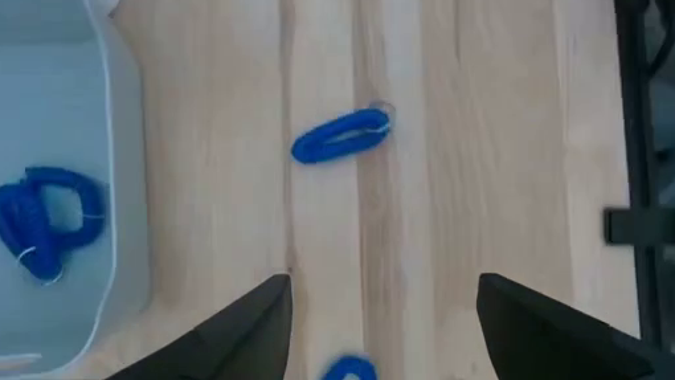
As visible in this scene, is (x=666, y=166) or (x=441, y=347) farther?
(x=666, y=166)

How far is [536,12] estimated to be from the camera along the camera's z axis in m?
0.297

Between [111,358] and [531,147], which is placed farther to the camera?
[531,147]

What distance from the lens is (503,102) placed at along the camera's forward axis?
0.947ft

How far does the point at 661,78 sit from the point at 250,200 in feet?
0.962

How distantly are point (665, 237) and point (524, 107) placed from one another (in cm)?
12.5

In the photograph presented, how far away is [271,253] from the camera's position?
268mm

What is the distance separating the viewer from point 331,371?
0.848 feet

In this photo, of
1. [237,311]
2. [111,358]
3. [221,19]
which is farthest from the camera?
[221,19]

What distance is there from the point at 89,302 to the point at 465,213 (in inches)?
9.48

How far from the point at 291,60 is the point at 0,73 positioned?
0.595 ft

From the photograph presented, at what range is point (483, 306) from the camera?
0.102 meters

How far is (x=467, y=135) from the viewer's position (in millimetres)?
284

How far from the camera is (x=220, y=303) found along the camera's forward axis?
26.3 cm

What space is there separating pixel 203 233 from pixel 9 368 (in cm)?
11.5

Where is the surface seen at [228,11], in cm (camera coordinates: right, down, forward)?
(-7.1, -11.6, 28.5)

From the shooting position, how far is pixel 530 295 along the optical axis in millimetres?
88

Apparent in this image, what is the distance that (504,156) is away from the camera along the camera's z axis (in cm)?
28.4

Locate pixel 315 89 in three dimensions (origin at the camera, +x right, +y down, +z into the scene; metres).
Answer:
(-0.014, -0.065, 0.282)

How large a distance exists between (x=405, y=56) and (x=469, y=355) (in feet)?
0.653

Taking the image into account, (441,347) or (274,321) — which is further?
(441,347)

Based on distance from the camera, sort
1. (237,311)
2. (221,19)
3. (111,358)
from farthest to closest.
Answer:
1. (221,19)
2. (111,358)
3. (237,311)

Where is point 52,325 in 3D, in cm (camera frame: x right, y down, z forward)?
(-17.1, 8.1, 25.2)
